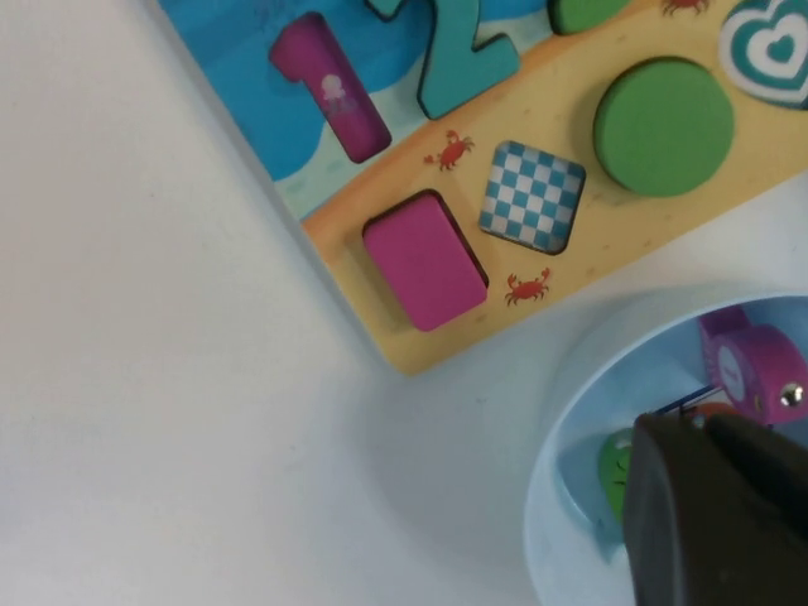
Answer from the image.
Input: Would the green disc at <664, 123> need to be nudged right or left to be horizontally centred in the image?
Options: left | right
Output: left
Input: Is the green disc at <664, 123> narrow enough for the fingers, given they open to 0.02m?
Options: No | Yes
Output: No
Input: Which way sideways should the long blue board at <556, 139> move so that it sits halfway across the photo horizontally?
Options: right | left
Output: left
